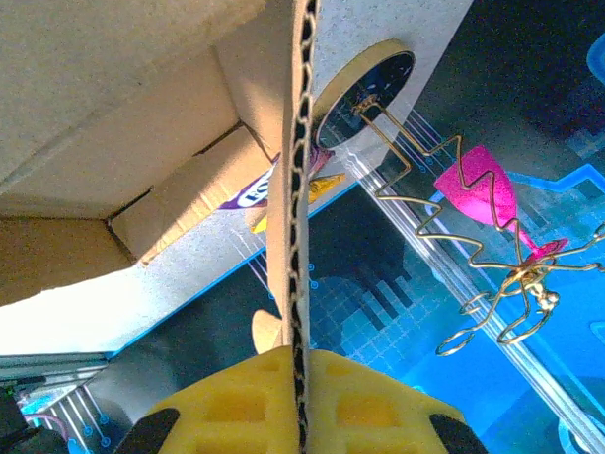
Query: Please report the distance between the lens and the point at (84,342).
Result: 589 millimeters
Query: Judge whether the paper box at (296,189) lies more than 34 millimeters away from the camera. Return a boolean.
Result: true
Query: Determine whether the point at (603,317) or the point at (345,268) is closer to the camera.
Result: the point at (603,317)
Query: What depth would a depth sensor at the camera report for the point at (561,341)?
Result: 749 millimeters
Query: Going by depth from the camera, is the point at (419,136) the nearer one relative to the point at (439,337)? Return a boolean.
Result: true
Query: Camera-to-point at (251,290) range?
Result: 870 millimeters
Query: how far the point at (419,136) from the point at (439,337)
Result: 452 millimeters
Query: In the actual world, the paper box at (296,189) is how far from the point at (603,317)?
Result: 757 millimeters
